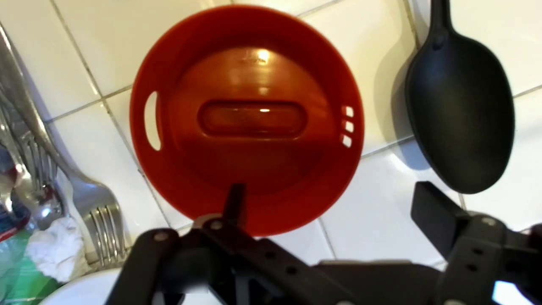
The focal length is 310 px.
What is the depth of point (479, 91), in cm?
20.7
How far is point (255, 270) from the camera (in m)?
0.087
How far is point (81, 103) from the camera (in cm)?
22.3
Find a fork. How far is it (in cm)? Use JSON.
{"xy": [95, 201], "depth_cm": 23.5}
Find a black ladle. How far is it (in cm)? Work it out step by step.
Position in the image: (460, 103)
Edge pixels: (407, 108), (508, 83)
Size in pixels = √((508 − 407)² + (108 − 83)²) = 104 px
Physical size ≈ 6.7 cm
Distance from the camera = focal length × physical size ÷ size in pixels = 310 × 6.7 ÷ 104 = 20.0 cm
